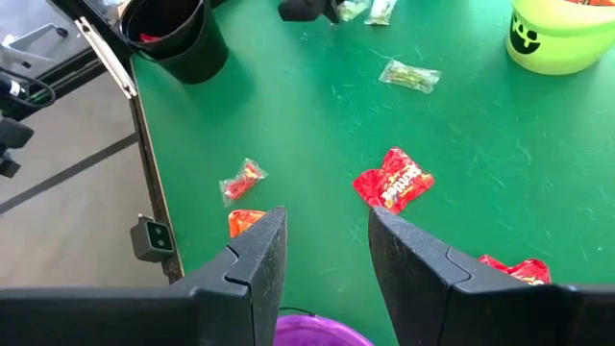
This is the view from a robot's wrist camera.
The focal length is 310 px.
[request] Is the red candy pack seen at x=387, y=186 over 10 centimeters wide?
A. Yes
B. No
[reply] B. No
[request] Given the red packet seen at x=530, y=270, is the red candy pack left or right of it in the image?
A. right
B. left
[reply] B. left
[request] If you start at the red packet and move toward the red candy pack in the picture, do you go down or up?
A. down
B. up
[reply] B. up
